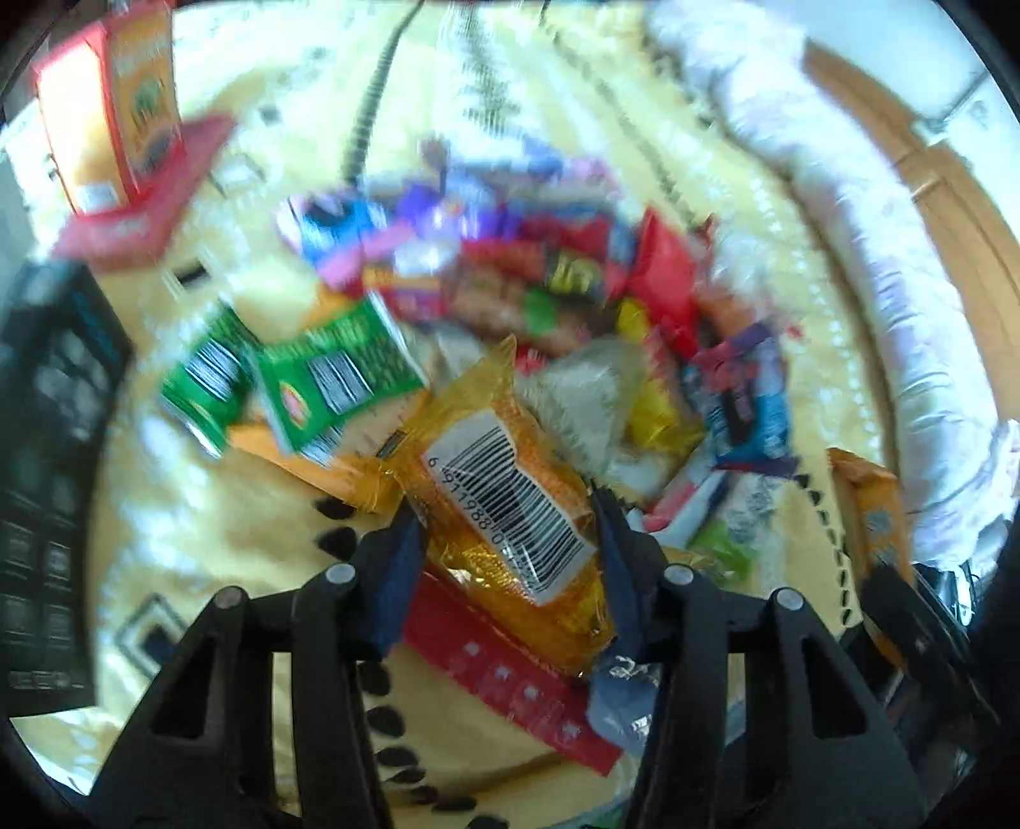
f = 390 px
Q1. Before I do anything, I need to know how wide the white barcode located at (x=472, y=462) is. (Unit: centimetres) Digits only.
A1. 2.2

Q2. What depth does the camera see the white barcode located at (x=472, y=462) at in centimetres? Digits only.
A2. 10.8

Q3. In three-dimensional space, how far apart are the yellow bedspread located at (x=182, y=525) and the white barcode located at (x=472, y=462) in centimetres? Digits only.
A3. 12.3

